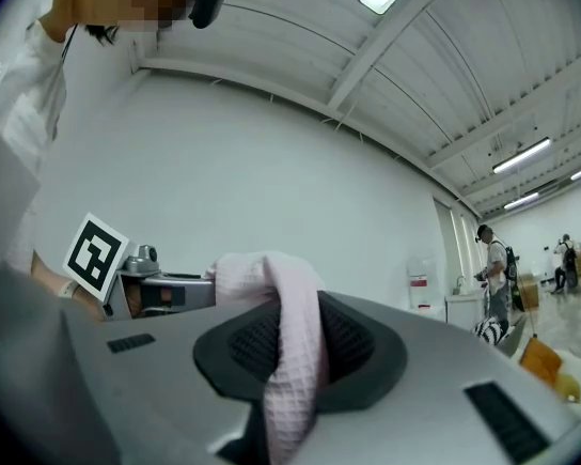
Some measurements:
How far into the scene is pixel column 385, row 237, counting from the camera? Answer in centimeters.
about 139.1 centimeters
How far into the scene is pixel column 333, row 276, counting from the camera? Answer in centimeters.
about 109.9 centimeters
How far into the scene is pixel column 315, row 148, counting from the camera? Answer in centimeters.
about 136.2 centimeters
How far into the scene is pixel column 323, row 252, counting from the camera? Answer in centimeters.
about 111.8 centimeters
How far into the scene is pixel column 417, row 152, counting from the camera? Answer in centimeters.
about 190.8 centimeters
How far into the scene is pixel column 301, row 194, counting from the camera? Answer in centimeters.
about 117.7 centimeters
